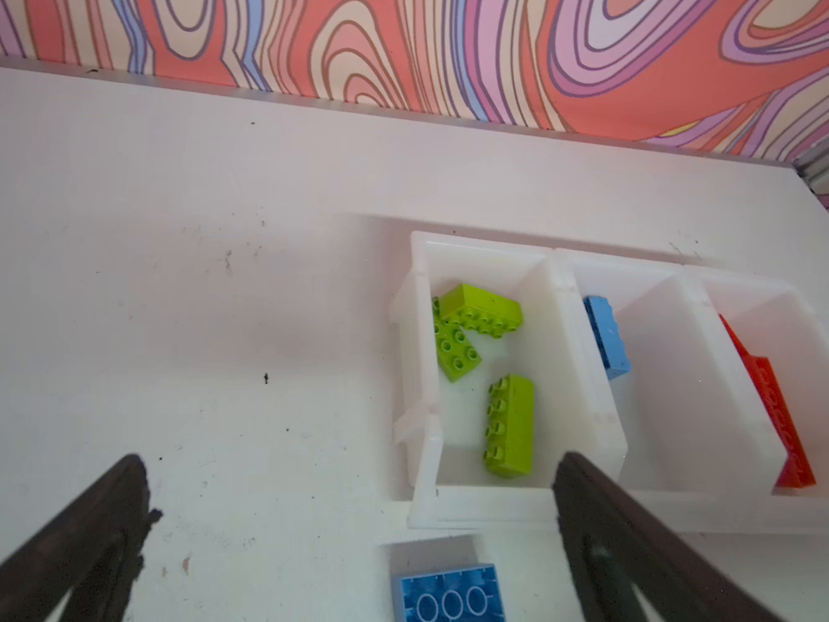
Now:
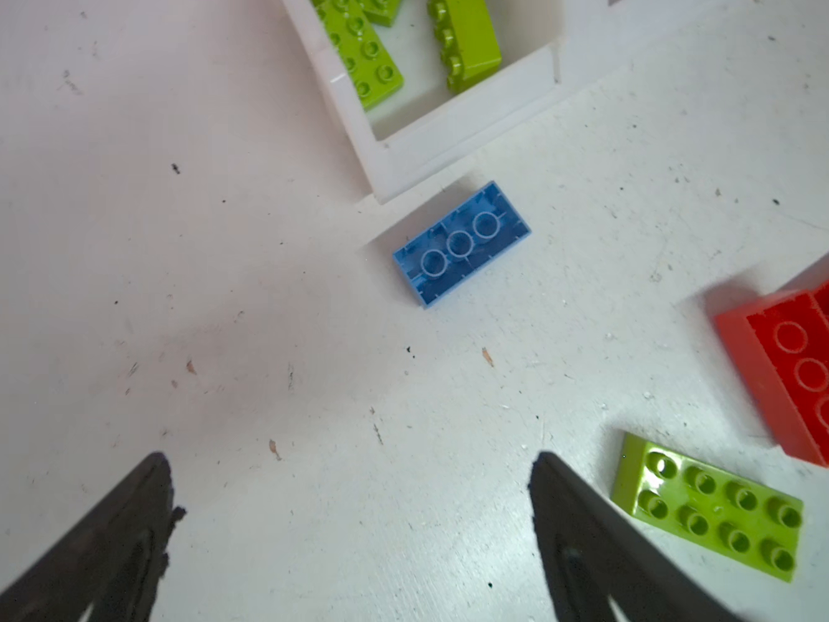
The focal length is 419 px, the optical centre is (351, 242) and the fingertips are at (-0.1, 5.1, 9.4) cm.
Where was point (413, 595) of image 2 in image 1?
out of view
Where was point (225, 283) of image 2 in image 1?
[254, 502]
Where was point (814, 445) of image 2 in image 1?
out of view
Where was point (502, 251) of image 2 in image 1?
out of view
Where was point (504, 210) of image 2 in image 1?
[492, 593]
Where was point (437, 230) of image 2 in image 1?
[439, 579]
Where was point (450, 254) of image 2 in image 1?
[441, 607]
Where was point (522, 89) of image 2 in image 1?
[536, 508]
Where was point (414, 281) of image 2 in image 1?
[406, 610]
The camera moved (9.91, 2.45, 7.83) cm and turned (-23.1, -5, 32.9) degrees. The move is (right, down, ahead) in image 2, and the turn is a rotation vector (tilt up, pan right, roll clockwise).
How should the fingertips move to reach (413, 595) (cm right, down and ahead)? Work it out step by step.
Match in image 1: out of view, so can't triangulate
Depth ≈ 20.3 cm
Right of the camera ≈ 3.0 cm
Down from the camera ≈ 16.0 cm
From the fingertips = (right, down, depth) − fingertips = (3.0, 16.0, 20.3) − (-0.1, 5.1, 9.4) = (3.1, 10.9, 10.9) cm
If I closed now, would that point be between the fingertips? no
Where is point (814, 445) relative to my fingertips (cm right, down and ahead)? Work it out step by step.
Match in image 1: out of view, so can't triangulate
Depth ≈ 17.7 cm
Right of the camera ≈ 19.7 cm
Down from the camera ≈ 8.1 cm
From the fingertips = (right, down, depth) − fingertips = (19.7, 8.1, 17.7) − (-0.1, 5.1, 9.4) = (19.8, 3.0, 8.3) cm
If I closed now, would that point be between the fingertips? no
